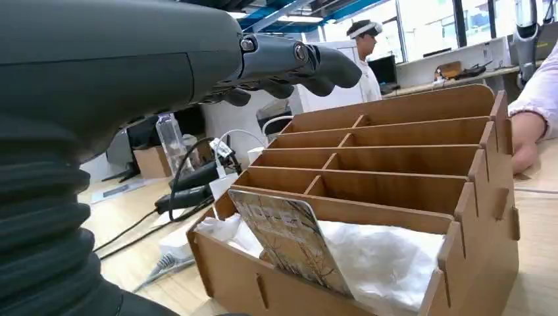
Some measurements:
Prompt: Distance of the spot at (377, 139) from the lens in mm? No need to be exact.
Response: 229 mm

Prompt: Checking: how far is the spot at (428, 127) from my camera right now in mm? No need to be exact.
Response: 197 mm

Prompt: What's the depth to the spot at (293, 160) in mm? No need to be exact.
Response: 269 mm

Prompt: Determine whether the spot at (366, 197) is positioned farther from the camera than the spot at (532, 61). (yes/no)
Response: No

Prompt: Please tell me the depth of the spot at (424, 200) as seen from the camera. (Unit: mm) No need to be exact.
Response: 166 mm

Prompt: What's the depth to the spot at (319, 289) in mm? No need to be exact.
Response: 139 mm

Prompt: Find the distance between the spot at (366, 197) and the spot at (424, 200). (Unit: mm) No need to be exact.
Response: 38 mm

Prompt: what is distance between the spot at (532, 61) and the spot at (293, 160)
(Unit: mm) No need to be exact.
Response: 1963 mm

